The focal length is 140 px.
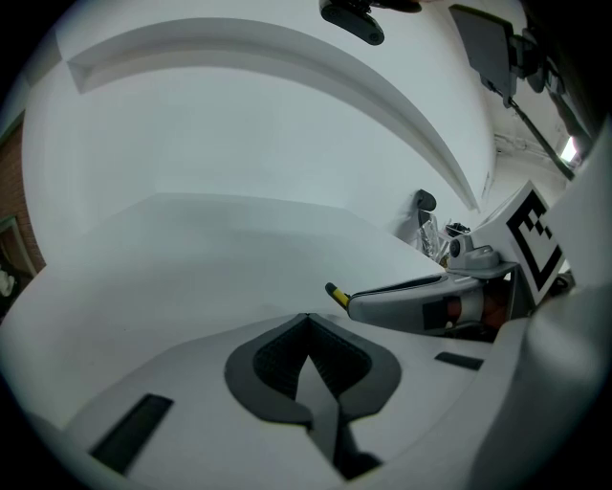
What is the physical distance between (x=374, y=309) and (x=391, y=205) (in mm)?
1107

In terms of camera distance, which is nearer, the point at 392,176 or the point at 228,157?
the point at 228,157

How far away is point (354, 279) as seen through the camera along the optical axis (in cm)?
24.4

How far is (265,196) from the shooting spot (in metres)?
0.657

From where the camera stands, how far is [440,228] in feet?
4.699

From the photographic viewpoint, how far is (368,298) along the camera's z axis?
0.379ft

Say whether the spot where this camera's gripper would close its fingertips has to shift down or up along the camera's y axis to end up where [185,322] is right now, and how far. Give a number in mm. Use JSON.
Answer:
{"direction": "down", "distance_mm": 28}

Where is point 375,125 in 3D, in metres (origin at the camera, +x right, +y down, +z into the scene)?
(0.399, -0.683, 0.644)

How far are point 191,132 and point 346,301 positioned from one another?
0.771m

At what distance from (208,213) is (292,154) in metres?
0.459

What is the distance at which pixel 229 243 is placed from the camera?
0.861 feet

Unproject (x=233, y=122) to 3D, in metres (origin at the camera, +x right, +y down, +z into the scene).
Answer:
(-0.298, -0.505, 0.452)

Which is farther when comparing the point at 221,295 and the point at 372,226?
the point at 372,226

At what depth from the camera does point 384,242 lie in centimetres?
45.3

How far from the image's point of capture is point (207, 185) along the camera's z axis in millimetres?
535

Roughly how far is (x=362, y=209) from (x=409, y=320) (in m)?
0.912

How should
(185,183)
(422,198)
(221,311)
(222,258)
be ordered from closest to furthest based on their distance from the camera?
(221,311)
(222,258)
(185,183)
(422,198)

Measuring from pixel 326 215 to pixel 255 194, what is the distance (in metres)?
0.344

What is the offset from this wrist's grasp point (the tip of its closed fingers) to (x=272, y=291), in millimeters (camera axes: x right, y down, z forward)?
(-53, 10, 75)

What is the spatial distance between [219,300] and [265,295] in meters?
0.057

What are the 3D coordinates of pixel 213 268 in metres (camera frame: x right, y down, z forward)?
(-0.139, 0.036, 0.194)

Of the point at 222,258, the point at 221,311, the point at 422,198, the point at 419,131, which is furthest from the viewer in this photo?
the point at 422,198

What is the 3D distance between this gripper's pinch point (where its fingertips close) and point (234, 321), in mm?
92

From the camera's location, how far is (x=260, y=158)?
22.26 inches

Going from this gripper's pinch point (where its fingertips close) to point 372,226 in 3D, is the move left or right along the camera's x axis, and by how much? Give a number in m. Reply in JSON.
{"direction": "right", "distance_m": 0.295}

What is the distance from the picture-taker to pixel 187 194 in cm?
49.4

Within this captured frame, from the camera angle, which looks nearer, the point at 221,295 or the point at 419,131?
the point at 221,295
